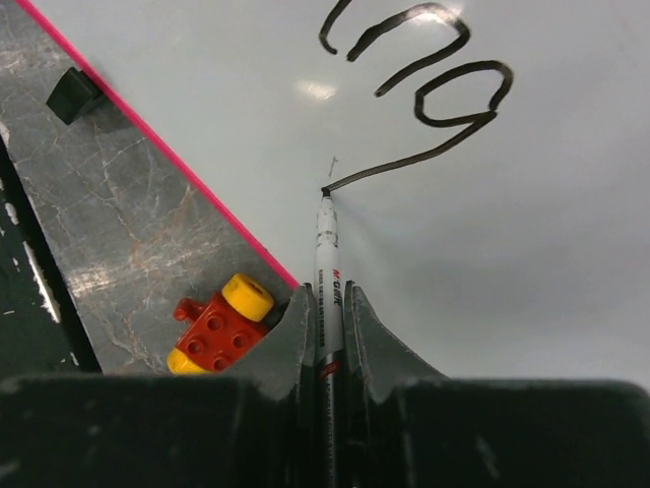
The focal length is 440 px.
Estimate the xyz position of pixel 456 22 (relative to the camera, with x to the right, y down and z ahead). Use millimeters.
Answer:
(40, -67, 131)

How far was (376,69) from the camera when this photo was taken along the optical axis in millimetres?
148

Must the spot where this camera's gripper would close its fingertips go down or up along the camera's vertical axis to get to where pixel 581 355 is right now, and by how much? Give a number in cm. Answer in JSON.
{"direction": "down", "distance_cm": 3.1}

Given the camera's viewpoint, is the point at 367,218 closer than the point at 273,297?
Yes

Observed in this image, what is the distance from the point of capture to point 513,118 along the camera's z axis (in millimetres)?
140

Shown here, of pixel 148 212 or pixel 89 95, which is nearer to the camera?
pixel 89 95

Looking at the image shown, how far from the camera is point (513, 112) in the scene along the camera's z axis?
0.139 m

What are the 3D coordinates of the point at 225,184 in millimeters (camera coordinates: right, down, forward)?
(-45, -27, 204)

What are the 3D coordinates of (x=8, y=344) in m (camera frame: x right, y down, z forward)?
(-0.169, 0.054, 0.239)

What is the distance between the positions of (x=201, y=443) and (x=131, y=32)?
0.619 feet

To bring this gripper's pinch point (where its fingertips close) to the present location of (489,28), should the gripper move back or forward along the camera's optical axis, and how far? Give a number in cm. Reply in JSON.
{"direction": "back", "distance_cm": 2.2}

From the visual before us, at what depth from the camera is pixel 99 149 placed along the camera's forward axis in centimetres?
22.8

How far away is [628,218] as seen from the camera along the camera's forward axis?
14.3 cm

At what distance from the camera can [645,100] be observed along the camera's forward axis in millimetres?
122

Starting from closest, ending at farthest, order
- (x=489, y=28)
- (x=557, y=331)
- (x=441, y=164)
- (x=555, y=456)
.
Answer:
(x=555, y=456) → (x=489, y=28) → (x=441, y=164) → (x=557, y=331)

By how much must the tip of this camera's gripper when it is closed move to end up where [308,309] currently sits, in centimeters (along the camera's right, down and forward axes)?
(-0.8, -0.1, -3.7)

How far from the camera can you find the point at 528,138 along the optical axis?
5.56 inches

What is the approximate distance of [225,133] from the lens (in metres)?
0.188

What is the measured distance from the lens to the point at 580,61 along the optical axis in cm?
12.3

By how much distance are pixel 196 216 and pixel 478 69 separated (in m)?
0.163

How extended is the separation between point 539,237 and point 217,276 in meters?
0.167

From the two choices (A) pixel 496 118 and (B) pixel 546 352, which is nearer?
(A) pixel 496 118

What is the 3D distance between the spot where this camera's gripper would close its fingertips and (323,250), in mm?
16

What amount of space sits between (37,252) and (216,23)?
0.158m

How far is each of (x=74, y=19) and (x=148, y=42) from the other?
36 millimetres

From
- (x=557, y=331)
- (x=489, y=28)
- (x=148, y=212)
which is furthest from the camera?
(x=148, y=212)
